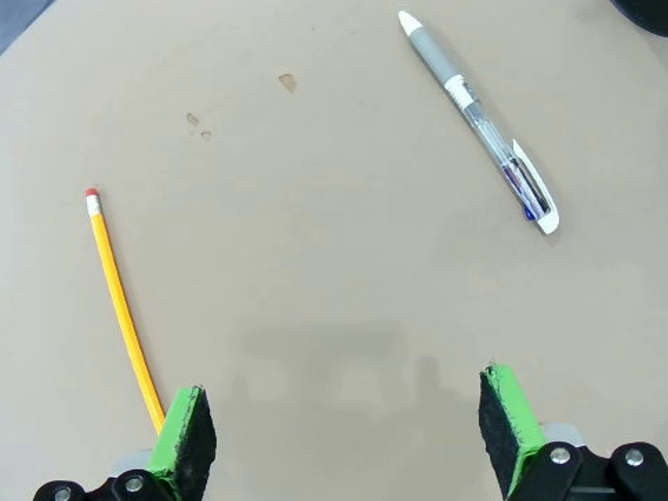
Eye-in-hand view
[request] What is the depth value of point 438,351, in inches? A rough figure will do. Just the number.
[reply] 9
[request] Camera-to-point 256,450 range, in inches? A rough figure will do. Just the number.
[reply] 10
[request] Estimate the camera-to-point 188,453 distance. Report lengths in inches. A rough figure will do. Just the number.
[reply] 5
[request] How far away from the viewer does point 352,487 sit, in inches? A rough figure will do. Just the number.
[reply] 9
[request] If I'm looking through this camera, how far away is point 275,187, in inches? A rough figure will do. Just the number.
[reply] 10
